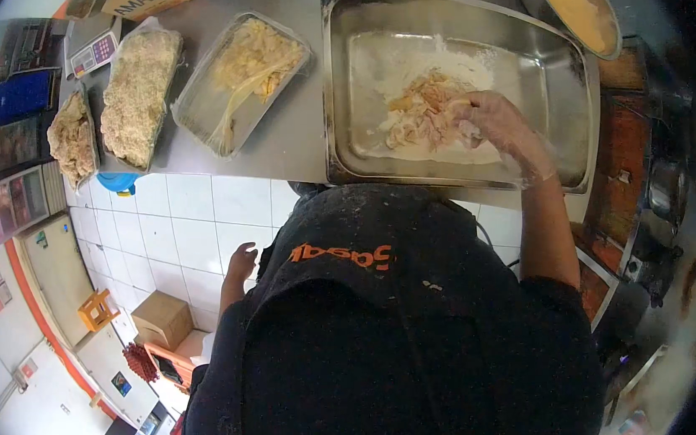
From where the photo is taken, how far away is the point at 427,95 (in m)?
0.431

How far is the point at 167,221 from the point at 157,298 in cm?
63.2

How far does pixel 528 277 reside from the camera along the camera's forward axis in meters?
0.270

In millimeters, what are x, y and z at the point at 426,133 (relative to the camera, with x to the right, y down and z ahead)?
(152, -161, 460)

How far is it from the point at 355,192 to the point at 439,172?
274 mm

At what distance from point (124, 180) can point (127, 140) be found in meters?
0.386

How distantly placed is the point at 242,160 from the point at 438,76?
1.494ft

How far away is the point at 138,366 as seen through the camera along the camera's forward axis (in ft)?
4.733

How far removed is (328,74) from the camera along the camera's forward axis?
0.348 metres

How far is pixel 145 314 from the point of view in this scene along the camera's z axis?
144.5cm

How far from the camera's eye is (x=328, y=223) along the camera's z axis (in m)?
0.307

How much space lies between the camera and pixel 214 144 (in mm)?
480

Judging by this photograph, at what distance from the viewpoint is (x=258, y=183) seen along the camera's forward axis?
138.0 cm

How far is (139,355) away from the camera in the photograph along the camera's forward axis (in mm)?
1490

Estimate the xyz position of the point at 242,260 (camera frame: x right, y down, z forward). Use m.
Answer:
(-0.271, 0.110, 0.619)

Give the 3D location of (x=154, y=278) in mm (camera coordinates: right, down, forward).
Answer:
(-1738, 545, 1798)

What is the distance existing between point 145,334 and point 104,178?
59.29 inches
